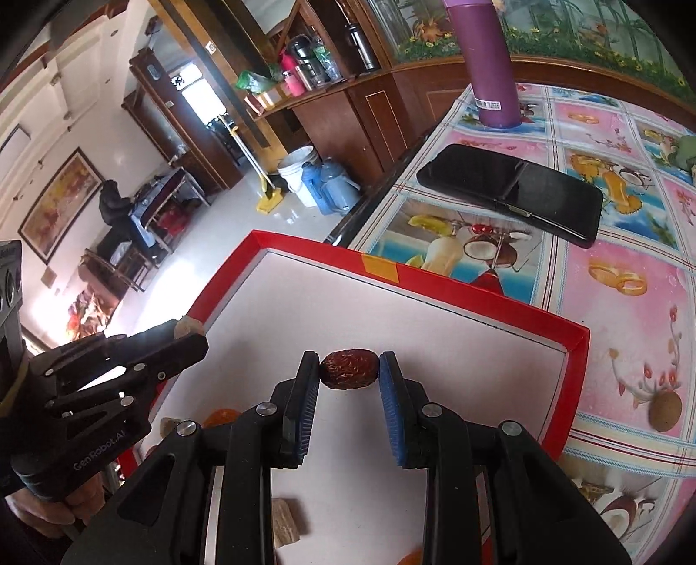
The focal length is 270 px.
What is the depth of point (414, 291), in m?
0.157
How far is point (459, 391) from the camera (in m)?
0.122
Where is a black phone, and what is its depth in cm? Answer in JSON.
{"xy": [561, 204], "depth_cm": 15.0}
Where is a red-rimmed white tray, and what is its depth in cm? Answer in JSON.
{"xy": [494, 357], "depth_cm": 12.4}
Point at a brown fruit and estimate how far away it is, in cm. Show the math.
Pixel: (344, 369)
Edge pixels: (349, 350), (349, 389)
Size in the image = 389 − 350 = 39 px
Real size ≈ 1.8 cm
Distance = focal length × real size ÷ size in the image = 270 × 1.8 ÷ 39 = 12.5 cm
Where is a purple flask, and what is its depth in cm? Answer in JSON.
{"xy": [499, 97], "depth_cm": 22.8}
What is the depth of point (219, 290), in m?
0.223
